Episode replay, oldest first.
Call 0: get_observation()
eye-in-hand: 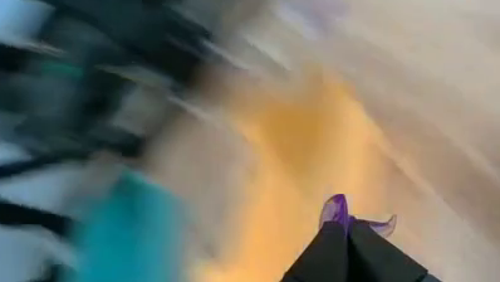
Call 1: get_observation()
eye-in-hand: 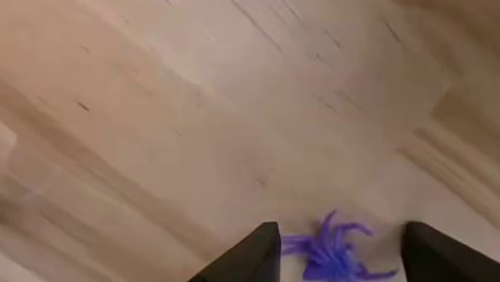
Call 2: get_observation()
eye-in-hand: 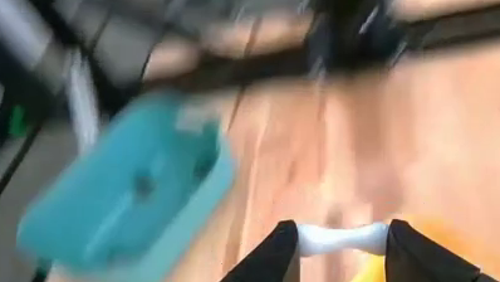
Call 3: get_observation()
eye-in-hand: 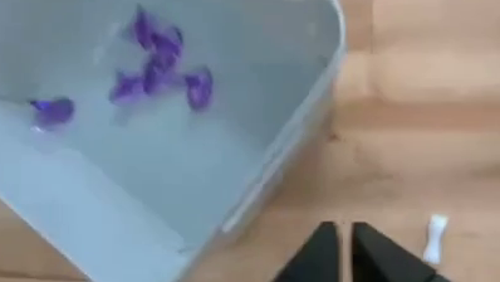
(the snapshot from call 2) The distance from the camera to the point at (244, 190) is four hundred sixty-four millimetres.
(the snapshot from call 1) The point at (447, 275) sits seventy-three millimetres from the camera.
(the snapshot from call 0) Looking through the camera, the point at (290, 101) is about four hundred eleven millimetres away.
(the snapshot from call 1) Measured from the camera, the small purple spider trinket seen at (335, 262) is one hundred two millimetres away.
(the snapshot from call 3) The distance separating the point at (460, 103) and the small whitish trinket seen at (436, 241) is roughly seventy-three millimetres.
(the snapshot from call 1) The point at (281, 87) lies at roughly ninety-four millimetres from the camera.
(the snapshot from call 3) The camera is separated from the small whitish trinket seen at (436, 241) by one hundred ninety-five millimetres.
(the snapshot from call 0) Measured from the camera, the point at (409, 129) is three hundred sixty-seven millimetres away.
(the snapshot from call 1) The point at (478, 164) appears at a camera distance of eighty-six millimetres.
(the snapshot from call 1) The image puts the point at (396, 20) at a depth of eighty-three millimetres.
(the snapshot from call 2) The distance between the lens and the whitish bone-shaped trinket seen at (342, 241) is one hundred three millimetres.
